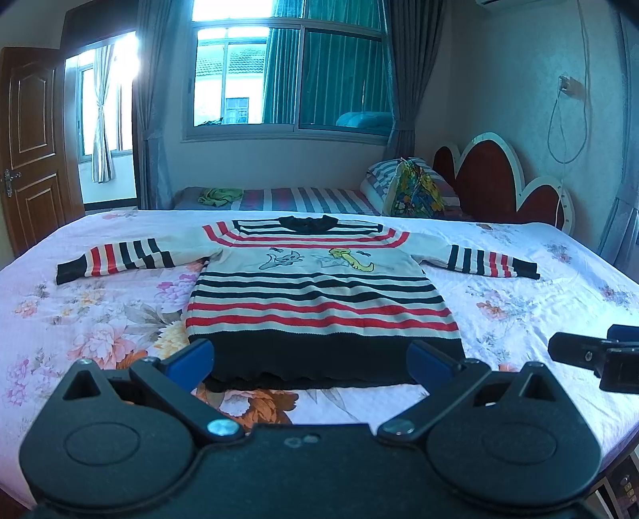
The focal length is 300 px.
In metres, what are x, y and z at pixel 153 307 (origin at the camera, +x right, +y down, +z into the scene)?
(-0.254, 0.055, 0.425)

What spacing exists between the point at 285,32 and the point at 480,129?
162.4cm

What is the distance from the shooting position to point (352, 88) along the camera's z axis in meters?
2.038

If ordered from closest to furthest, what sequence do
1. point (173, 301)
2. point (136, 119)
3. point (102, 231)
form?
point (173, 301)
point (102, 231)
point (136, 119)

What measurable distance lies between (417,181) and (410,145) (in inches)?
26.20

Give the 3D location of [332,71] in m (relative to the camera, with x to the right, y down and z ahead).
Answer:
(0.169, -1.586, 1.938)

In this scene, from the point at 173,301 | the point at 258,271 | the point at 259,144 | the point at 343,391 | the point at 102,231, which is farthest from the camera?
the point at 259,144

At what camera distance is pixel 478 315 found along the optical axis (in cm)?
47.2

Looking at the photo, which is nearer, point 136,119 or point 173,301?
point 173,301

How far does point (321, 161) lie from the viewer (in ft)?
7.043

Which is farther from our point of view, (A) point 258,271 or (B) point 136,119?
(B) point 136,119

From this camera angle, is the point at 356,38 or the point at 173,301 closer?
the point at 173,301

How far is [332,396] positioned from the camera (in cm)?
32.5

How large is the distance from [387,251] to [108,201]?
11.148ft

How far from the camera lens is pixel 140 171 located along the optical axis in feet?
5.662

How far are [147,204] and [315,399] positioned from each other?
2.022m

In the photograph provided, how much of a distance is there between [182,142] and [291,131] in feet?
2.669

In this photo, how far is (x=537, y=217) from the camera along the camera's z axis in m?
1.213

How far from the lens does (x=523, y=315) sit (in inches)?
18.79

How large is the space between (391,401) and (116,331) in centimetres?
39.3

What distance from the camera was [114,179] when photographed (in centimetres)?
268.2

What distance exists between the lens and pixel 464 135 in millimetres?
1829

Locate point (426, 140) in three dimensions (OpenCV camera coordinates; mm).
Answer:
(937, -1078, 2112)
